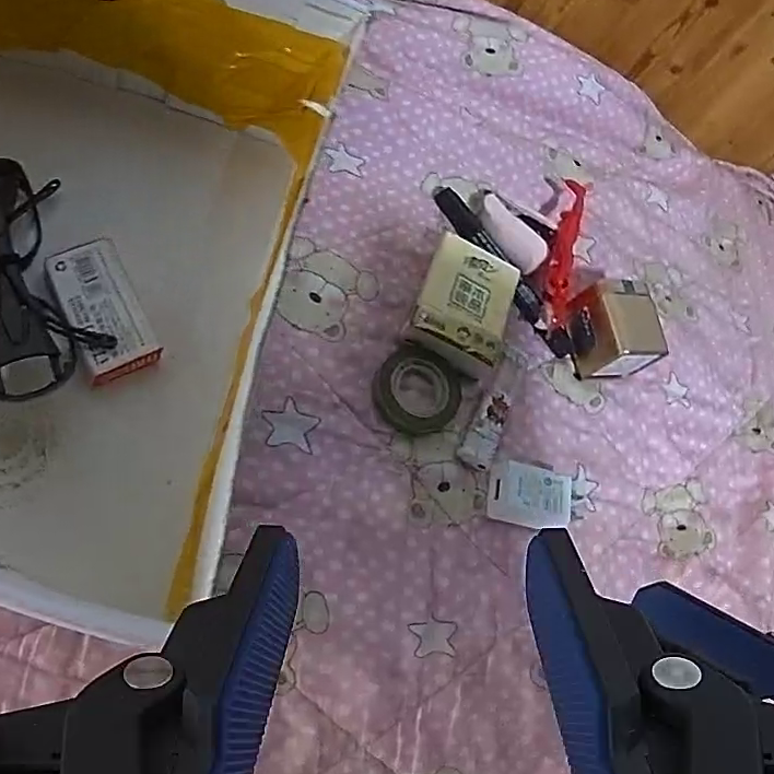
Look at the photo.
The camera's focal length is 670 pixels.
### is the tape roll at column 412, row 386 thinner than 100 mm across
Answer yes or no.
Yes

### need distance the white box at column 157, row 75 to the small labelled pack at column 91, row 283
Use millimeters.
About 145 mm

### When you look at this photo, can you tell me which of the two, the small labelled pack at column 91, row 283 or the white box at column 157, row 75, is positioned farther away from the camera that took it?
The white box

